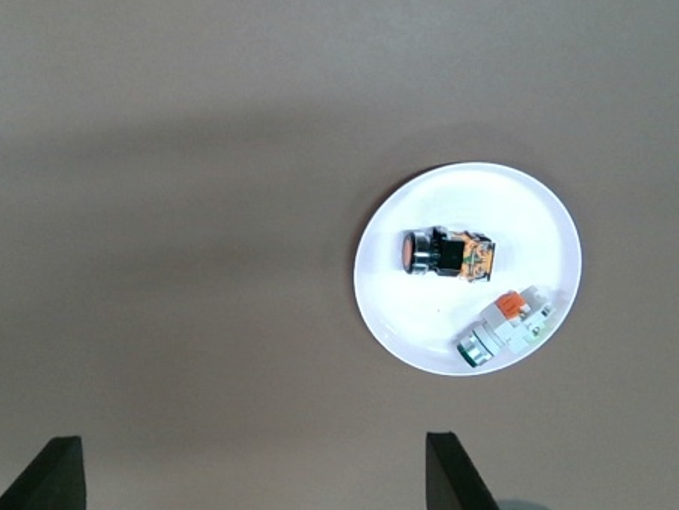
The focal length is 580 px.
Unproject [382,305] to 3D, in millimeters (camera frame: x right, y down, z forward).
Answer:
(36, 42, 501)

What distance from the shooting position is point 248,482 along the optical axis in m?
0.56

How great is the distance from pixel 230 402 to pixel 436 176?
27.4 cm

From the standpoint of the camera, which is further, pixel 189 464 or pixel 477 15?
pixel 189 464

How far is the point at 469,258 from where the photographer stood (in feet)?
1.54

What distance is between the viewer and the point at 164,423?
1.752 feet

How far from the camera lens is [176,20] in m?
0.43

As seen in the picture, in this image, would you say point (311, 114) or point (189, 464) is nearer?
point (311, 114)

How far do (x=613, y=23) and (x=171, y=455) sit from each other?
1.727ft

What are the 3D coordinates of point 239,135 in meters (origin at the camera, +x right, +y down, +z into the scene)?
(-0.081, -0.095, 0.457)

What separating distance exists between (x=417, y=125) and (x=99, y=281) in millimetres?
298

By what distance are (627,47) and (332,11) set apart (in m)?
0.23

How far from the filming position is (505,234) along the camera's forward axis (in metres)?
0.49

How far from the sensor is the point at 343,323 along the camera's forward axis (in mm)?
512

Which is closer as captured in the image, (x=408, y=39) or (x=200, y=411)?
(x=408, y=39)

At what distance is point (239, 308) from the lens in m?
0.50

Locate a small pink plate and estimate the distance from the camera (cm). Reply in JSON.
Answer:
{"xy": [544, 209], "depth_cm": 48.3}

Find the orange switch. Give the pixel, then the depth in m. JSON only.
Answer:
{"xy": [439, 255], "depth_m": 0.467}

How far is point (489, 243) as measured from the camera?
1.537ft
